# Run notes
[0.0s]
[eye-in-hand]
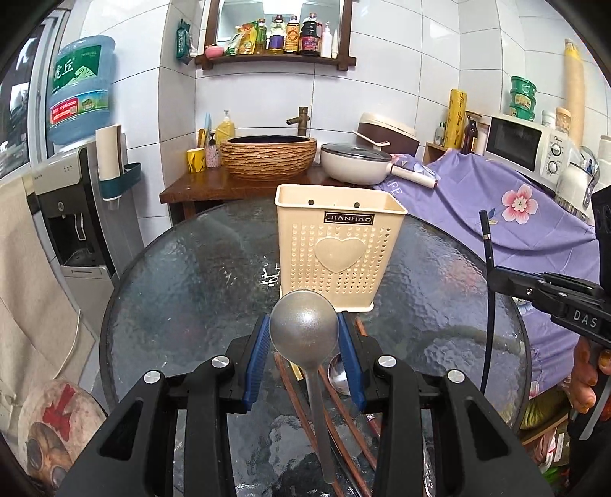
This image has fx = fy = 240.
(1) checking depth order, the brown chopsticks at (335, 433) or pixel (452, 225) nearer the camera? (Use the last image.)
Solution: Of the brown chopsticks at (335, 433) and pixel (452, 225), the camera is closer to the brown chopsticks at (335, 433).
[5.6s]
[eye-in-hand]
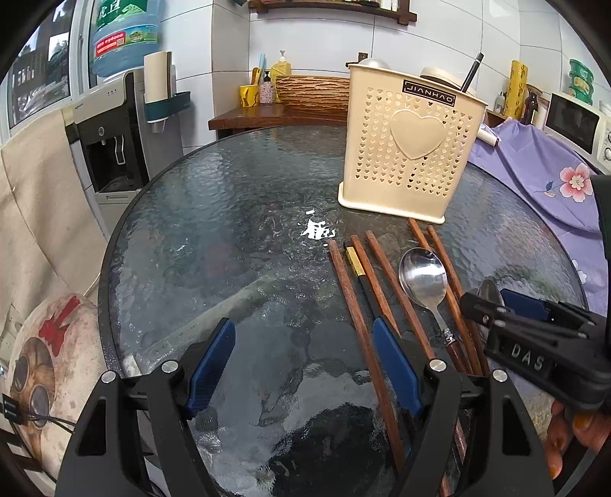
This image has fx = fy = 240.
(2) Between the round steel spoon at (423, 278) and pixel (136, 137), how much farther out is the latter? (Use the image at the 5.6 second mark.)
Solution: Seen from the camera, pixel (136, 137) lies further off than the round steel spoon at (423, 278) by about 358 mm.
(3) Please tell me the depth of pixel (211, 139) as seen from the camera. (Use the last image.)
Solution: The depth of pixel (211, 139) is 775 mm.
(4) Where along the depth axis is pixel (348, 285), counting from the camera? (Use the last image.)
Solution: Pixel (348, 285) is at a depth of 169 mm.
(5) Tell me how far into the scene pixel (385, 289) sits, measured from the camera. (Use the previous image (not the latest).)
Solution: The depth at pixel (385, 289) is 364 mm.
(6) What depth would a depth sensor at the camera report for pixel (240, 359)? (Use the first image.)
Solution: The estimated depth of pixel (240, 359) from the camera is 83 mm.
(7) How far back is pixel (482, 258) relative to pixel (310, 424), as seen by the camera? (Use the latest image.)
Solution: Subtracting the depth of pixel (310, 424) from that of pixel (482, 258) gives 103 mm.
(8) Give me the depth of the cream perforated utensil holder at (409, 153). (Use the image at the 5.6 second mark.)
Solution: The distance from the camera to the cream perforated utensil holder at (409, 153) is 198 mm.
